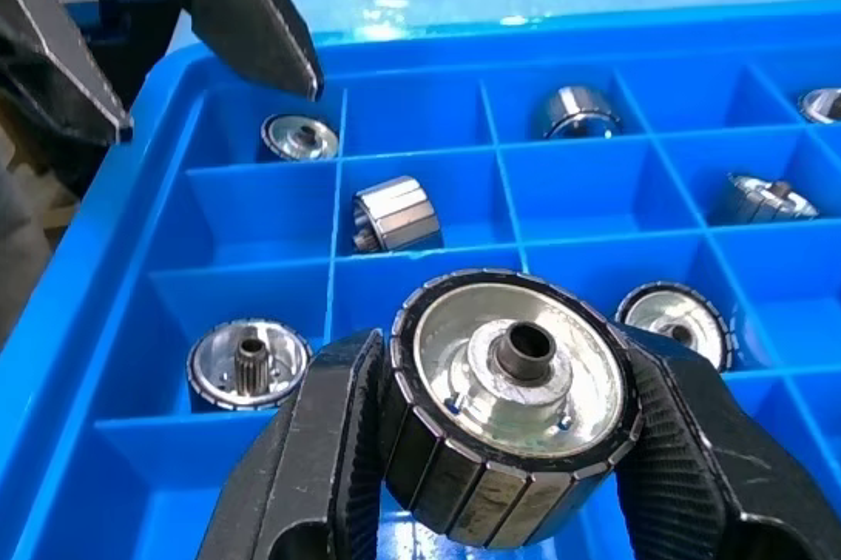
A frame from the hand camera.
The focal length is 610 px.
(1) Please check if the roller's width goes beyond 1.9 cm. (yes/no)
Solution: Yes
